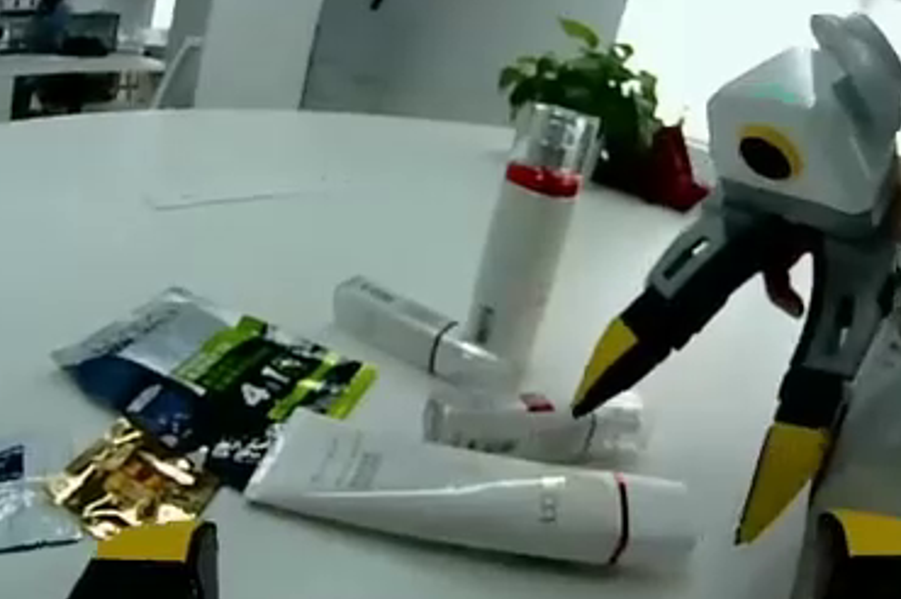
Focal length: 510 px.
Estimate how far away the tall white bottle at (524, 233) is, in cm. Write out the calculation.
Physical size ≈ 4.4 cm
Edge pixels: (492, 224), (564, 245)
Size in the image = √((564 - 492)² + (245 - 224)²) = 75 px
Depth = focal length × physical size / size in the image = 510 × 4.4 / 75 = 29.9 cm
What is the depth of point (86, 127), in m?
0.618
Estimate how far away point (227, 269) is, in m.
0.347
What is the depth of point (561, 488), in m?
0.203
